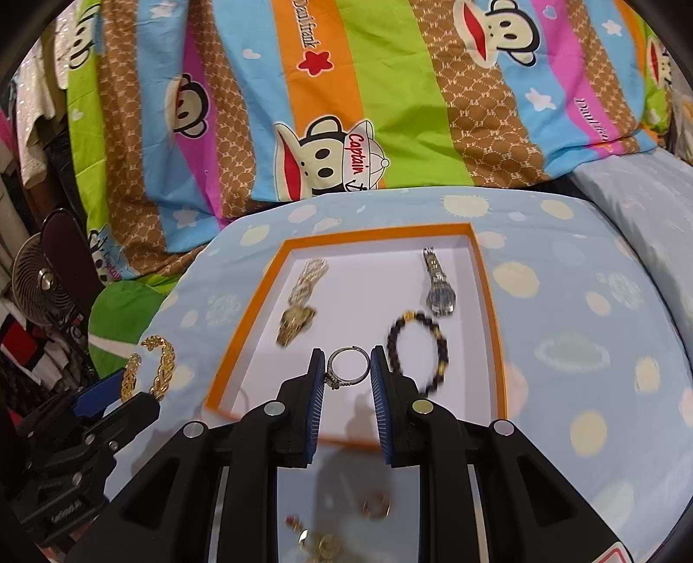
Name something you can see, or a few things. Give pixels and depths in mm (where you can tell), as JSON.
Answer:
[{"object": "striped cartoon-monkey blanket", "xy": [347, 87], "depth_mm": 390}, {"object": "pale blue spotted cushion", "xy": [563, 329], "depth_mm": 169}, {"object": "black beaded bracelet", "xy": [418, 357]}, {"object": "small silver ring", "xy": [347, 368]}, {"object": "pendant", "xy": [301, 303], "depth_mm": 264}, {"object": "silver watch", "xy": [440, 286], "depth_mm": 222}]

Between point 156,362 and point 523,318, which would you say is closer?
point 523,318

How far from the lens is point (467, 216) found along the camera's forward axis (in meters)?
0.302

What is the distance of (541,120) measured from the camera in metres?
0.314

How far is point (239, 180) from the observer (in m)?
0.502

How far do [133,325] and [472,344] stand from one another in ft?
1.958

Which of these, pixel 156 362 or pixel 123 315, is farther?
pixel 123 315

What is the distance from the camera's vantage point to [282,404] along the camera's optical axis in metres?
0.078

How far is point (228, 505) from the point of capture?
0.135ft

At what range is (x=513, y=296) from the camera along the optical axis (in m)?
0.206

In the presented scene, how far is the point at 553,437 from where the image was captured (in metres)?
0.119

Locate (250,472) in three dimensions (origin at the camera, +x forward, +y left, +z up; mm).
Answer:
(52, 24, -45)

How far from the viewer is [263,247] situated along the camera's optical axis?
36.2 cm

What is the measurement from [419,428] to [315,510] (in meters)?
0.125

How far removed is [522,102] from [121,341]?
36.49 inches

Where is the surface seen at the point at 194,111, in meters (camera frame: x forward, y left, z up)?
(0.471, 0.380, 0.447)

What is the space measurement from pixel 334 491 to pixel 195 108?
0.765 m

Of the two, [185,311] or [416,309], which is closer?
[416,309]
